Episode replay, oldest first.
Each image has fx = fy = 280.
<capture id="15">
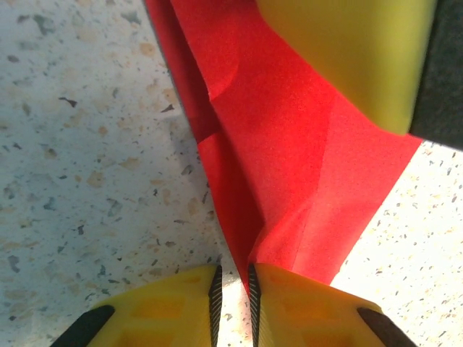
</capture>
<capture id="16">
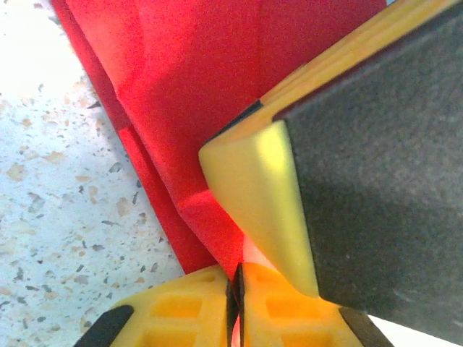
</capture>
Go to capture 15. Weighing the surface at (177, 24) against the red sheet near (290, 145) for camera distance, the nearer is the surface at (177, 24).
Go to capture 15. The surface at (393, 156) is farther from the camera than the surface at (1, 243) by 31 millimetres.
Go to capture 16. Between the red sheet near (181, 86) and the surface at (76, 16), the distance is 29 millimetres.
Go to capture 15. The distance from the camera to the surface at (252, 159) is 80 millimetres.
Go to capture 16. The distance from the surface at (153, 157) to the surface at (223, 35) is 39 millimetres.
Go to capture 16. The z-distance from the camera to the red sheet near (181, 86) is 77 millimetres.
